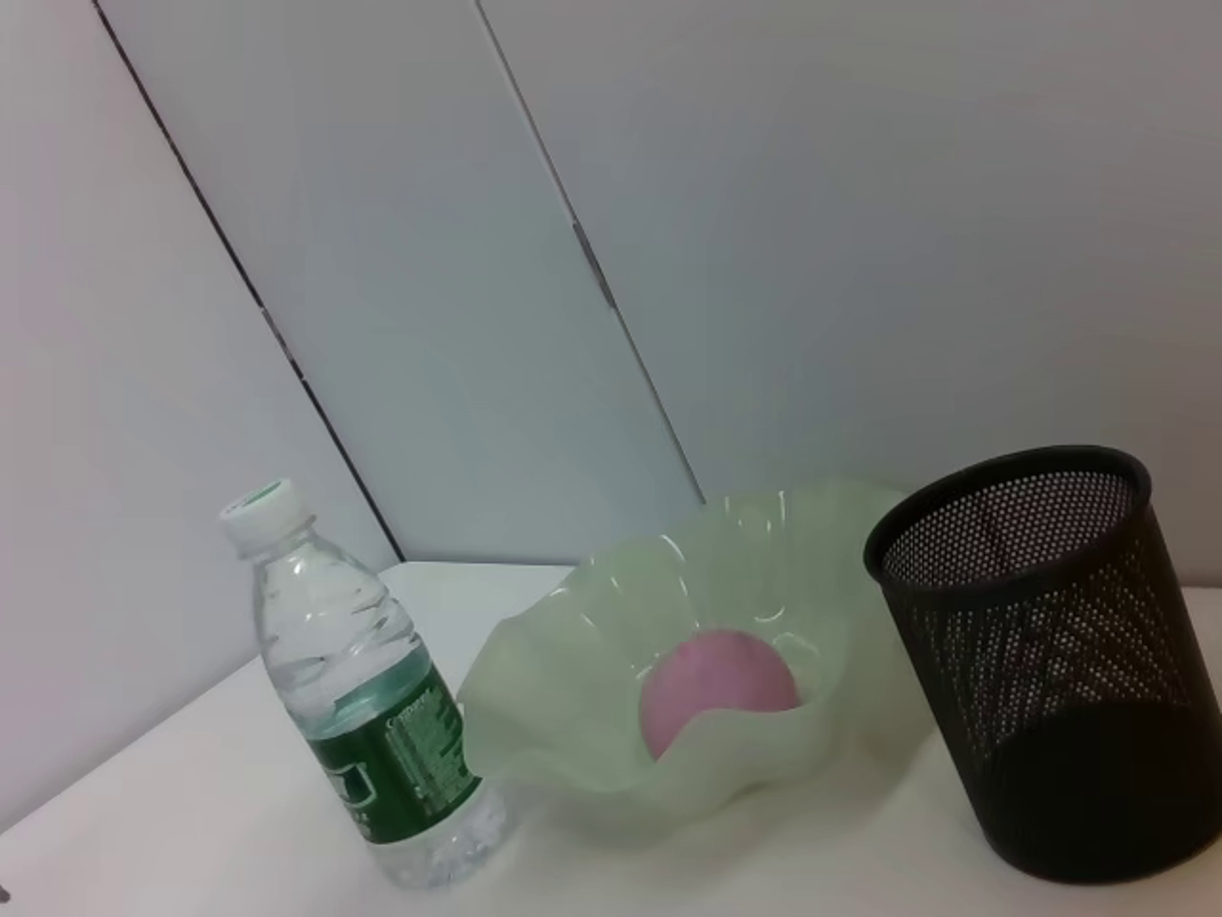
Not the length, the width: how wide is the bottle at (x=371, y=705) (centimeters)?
5.7
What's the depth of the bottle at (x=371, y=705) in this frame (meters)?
0.457
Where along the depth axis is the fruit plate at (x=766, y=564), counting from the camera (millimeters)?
561
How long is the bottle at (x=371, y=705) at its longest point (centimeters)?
17.9
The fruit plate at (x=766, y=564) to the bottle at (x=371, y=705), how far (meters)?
0.204
